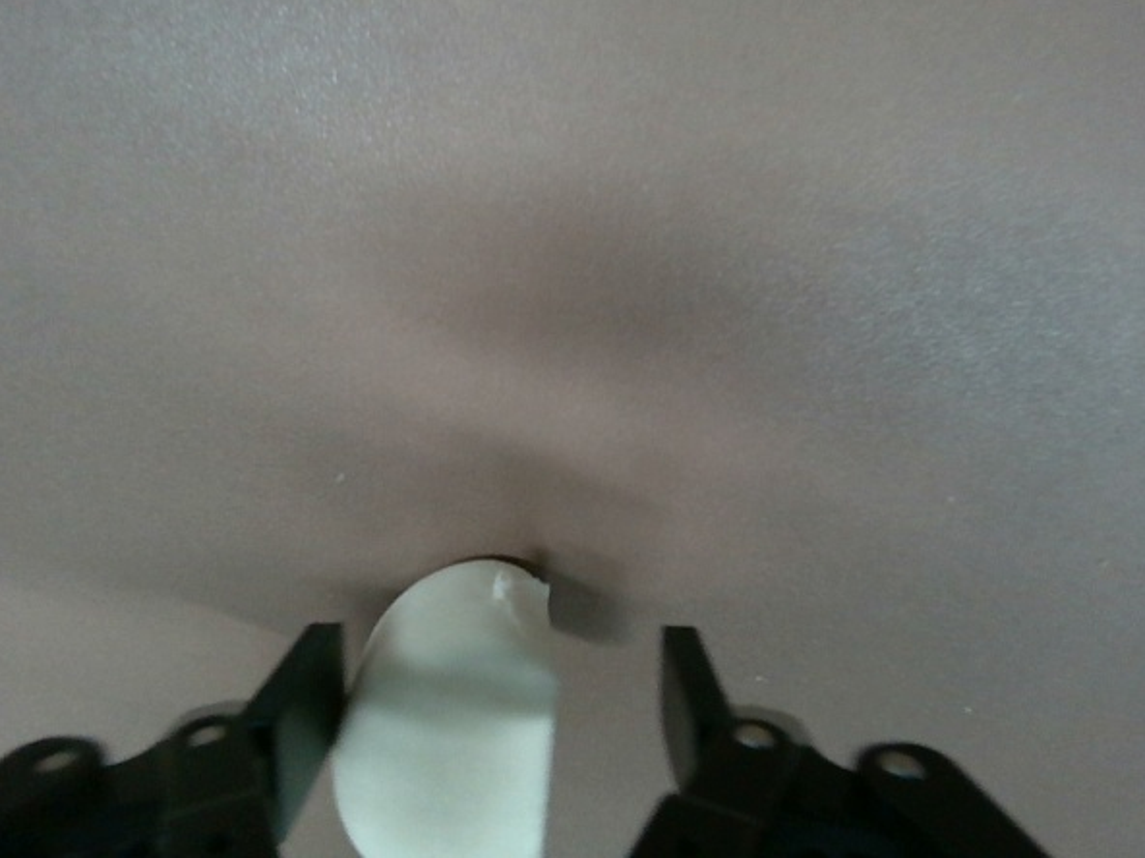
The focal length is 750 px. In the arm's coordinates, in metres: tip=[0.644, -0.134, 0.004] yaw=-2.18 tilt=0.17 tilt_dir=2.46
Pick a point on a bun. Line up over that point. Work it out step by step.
Bun: at (455, 723)
Going straight down, the gripper lands at: (500, 685)
Error right in the picture: about -0.004 m
Error up in the picture: about 0.015 m (measured parallel to the ground, though from here the point appears below the landing spot)
Picture right, in the arm's axes = (cos(yaw), sin(yaw)) = (cos(-2.18), sin(-2.18)) = (-0.572, -0.820)
Picture up, in the arm's axes = (-sin(yaw), cos(yaw)) = (0.820, -0.572)
Move = error right * picture right + error up * picture up = -0.004 * (-0.572, -0.820) + 0.015 * (0.820, -0.572) = (0.015, -0.005) m
New position = tip + move = (0.644, -0.134) + (0.015, -0.005) = (0.659, -0.139) m
Length of the move = sqrt(0.015^2 + (-0.005)^2) = 0.016 m
Already lined up (within 0.02 m)? 0.016 < 0.02, so yes
